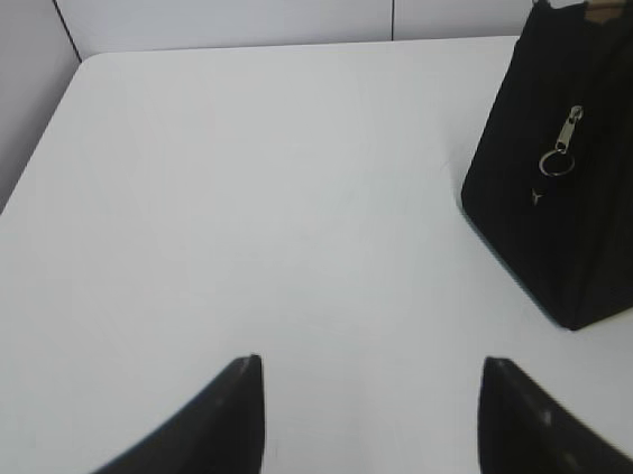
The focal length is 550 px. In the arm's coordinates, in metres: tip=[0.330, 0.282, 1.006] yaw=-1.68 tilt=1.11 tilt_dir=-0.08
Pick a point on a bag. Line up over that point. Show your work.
Bag: pixel (617, 214)
Where the gripper would land: below the picture
Gap right in the picture: about 0.153 m
Gap up in the picture: about 0.198 m
Picture right, in the arm's axes = (cos(yaw), sin(yaw)) = (cos(-1.68), sin(-1.68)) = (-0.109, -0.994)
Picture up, in the arm's axes = (-sin(yaw), cos(yaw)) = (0.994, -0.109)
Move = gap right * picture right + gap up * picture up = 0.153 * (-0.109, -0.994) + 0.198 * (0.994, -0.109) = (0.180, -0.174) m
Target = tip + move = (0.330, 0.282) + (0.180, -0.174) = (0.510, 0.108) m
Length of the move = sqrt(0.180^2 + (-0.174)^2) = 0.250 m
Lined up before the move (within 0.02 m)? 0.250 >= 0.02, so no
